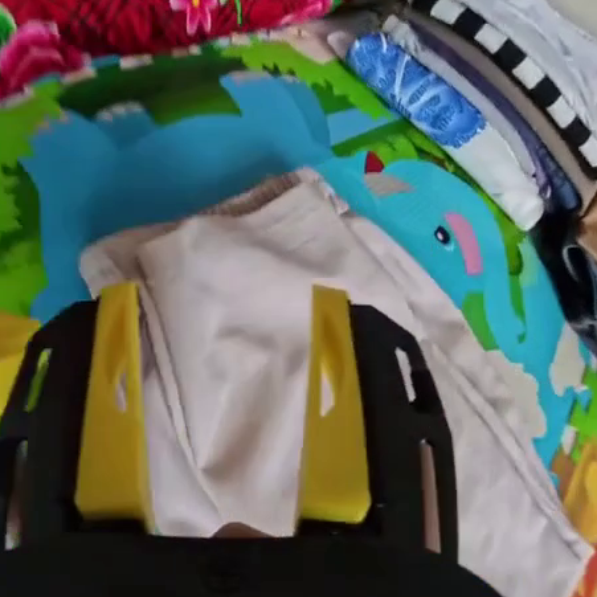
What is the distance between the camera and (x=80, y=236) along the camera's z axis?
11.96 inches

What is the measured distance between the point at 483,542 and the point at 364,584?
0.381 meters

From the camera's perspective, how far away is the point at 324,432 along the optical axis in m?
0.075

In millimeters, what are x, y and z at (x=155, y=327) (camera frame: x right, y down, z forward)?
(-103, 21, 255)

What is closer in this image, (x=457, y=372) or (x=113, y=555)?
(x=113, y=555)

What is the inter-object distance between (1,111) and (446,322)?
56.1 cm

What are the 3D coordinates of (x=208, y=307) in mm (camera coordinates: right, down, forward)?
(-70, 7, 283)

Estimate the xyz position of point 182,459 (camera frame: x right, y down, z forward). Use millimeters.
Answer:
(-81, 118, 246)

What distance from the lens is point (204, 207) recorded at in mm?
367

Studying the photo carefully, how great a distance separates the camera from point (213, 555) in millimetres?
47

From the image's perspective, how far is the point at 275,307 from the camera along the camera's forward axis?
31.3 cm

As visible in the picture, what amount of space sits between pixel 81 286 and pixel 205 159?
7.88 inches

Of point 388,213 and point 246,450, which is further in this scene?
point 388,213

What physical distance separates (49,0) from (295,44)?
0.425m

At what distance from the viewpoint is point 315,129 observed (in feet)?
1.614

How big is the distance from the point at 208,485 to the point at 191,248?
0.180 metres

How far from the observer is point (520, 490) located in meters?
0.348

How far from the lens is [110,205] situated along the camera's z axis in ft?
1.070

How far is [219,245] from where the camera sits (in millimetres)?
297

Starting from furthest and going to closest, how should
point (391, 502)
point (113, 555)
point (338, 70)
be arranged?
point (338, 70) → point (391, 502) → point (113, 555)

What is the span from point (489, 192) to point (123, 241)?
56.6 centimetres

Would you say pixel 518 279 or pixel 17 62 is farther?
pixel 518 279

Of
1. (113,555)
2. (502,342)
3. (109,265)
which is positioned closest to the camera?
(113,555)
